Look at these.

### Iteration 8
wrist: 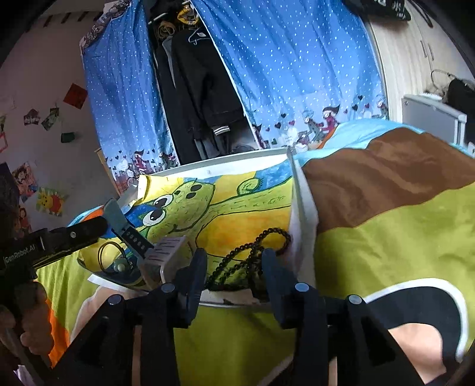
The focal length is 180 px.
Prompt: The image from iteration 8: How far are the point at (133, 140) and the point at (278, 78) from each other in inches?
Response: 34.2 inches


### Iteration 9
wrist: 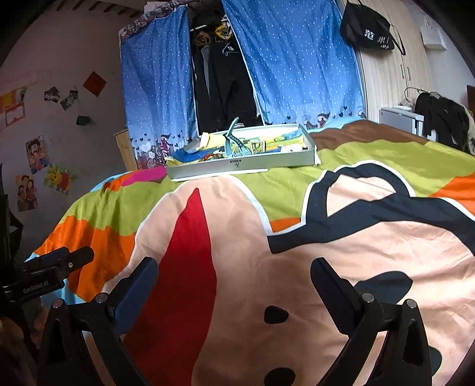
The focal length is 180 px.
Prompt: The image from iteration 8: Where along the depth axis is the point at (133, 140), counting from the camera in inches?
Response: 36.5 inches

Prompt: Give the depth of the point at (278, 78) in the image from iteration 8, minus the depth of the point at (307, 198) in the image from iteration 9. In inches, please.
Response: 12.0 inches

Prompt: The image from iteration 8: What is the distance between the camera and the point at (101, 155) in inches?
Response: 50.8 inches

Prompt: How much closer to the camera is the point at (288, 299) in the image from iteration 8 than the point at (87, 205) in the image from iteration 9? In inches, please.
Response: 16.5 inches

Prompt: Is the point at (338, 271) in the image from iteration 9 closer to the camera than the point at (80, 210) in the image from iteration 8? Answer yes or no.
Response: yes

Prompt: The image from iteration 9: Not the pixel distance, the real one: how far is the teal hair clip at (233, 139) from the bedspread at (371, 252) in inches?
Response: 13.5 inches

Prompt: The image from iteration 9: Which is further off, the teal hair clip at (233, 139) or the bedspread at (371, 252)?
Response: the teal hair clip

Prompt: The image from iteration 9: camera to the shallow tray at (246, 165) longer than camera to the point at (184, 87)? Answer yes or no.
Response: no

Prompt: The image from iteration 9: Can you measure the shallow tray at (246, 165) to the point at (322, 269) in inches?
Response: 12.2 inches

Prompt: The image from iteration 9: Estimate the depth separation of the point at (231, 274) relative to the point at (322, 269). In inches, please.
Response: 7.0 inches

